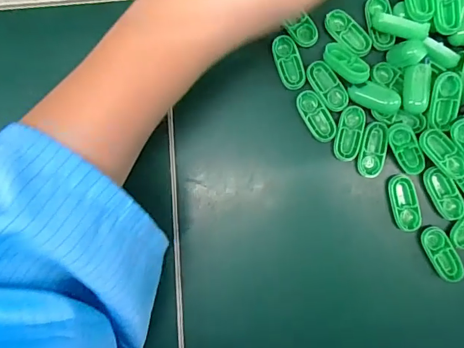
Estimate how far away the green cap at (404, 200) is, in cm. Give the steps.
Opposite edges: (397, 175), (411, 232)
Physical span ≈ 3.7 cm
Span in the image = √((411 - 397)² + (232 - 175)²) = 59 px
Focal length ≈ 420 px
Distance from the camera = focal length × physical span / span in the image = 420 × 3.7 / 59 = 26.3 cm
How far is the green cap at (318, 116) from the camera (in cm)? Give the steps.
Opposite edges: (301, 91), (330, 141)
Physical span ≈ 3.7 cm
Span in the image = √((330 - 301)² + (141 - 91)²) = 58 px
Distance from the camera = focal length × physical span / span in the image = 420 × 3.7 / 58 = 26.8 cm
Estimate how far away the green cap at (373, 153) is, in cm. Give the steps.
Opposite edges: (381, 123), (365, 177)
Physical span ≈ 3.5 cm
Span in the image = √((381 - 365)² + (177 - 123)²) = 56 px
Distance from the camera = focal length × physical span / span in the image = 420 × 3.5 / 56 = 26.2 cm
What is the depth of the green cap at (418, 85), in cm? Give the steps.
Opposite edges: (418, 63), (415, 115)
Physical span ≈ 3.1 cm
Span in the image = √((418 - 415)² + (115 - 63)²) = 52 px
Distance from the camera = focal length × physical span / span in the image = 420 × 3.1 / 52 = 25.0 cm
